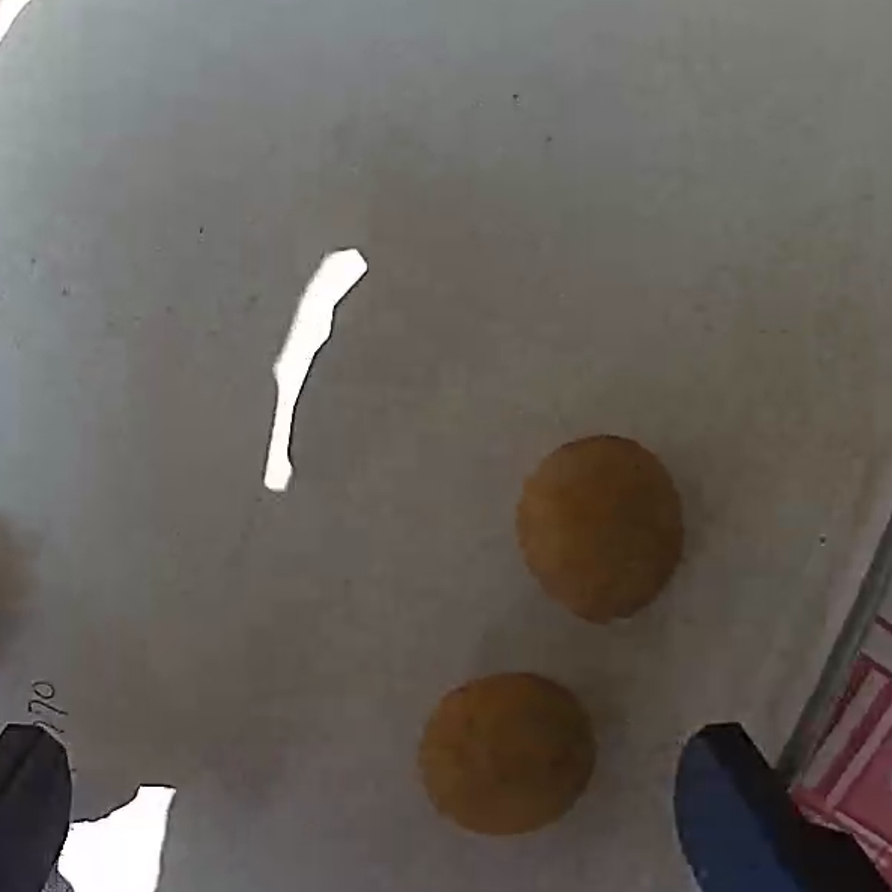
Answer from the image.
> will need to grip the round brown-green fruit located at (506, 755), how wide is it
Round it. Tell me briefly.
3 cm wide.
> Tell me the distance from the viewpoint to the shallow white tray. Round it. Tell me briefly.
I'd say 15 cm.
